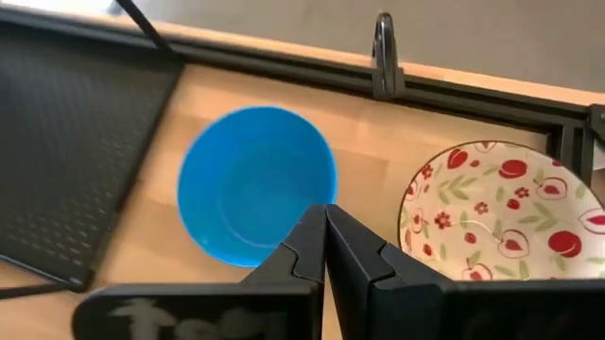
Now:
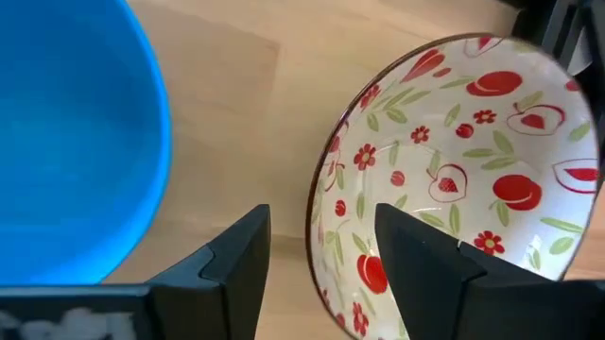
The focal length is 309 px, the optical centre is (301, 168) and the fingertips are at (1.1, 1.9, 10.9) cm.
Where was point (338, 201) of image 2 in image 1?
[425, 245]
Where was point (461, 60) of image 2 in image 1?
[480, 155]
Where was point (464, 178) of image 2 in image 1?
[525, 239]
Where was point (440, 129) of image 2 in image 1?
[495, 204]
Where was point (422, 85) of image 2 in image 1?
[468, 173]
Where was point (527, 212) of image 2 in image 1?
[576, 257]
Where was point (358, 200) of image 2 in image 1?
[441, 248]
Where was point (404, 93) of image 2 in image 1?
[458, 178]
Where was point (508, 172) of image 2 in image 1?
[554, 230]
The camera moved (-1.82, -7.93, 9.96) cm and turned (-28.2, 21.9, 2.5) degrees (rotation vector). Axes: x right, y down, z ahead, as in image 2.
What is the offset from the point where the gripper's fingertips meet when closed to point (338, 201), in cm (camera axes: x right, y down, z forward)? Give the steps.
Same point in image 1: (425, 245)
Lens distortion: small
Corrected for the turn = (425, 245) rotated by (28.2, -21.9, -2.5) degrees = (299, 85)
Shift in y = 85 - 201 = -116 px
Pixels from centre = 85 - 168 = -83 px
Depth = (focal length * move down - pixels from centre * move ahead) / shift = (309 * (-7.93) - (-83) * 9.96) / (-116) = (-2450.37 - (-826.68)) / (-116) = -1623.69 / (-116) = 14.0 cm
Right of the camera = (x - centre x) * depth / focal length = (338 - 301) * 14.0 / 309 = 1.7 cm
Down from the camera = (y - centre y) * depth / focal length = (201 - 168) * 14.0 / 309 = 1.5 cm
Offset = (right, down, depth) - fingertips = (1.7, 1.5, 14.0) - (1.1, 1.9, 10.9) = (0.6, -0.4, 3.1) cm
Between the fingers? no
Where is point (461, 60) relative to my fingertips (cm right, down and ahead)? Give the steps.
Same point in image 1: (480, 155)
Lens distortion: small
Corrected for the turn = (480, 155) rotated by (28.2, -21.9, -2.5) degrees = (354, -8)
Shift in x = 354 - 461 = -107 px
Pixels from centre = 354 - 301 = 53 px
Depth = (focal length * move right - pixels from centre * move ahead) / shift = (309 * (-1.82) - 53 * 9.96) / (-107) = (-562.38 - 527.88) / (-107) = -1090.26 / (-107) = 10.2 cm
Right of the camera = (x - centre x) * depth / focal length = (461 - 301) * 10.2 / 309 = 5.3 cm
Down from the camera = (y - centre y) * depth / focal length = (60 - 168) * 10.2 / 309 = -3.6 cm
Offset = (right, down, depth) - fingertips = (5.3, -3.6, 10.2) - (1.1, 1.9, 10.9) = (4.2, -5.5, -0.7) cm
Between the fingers? no
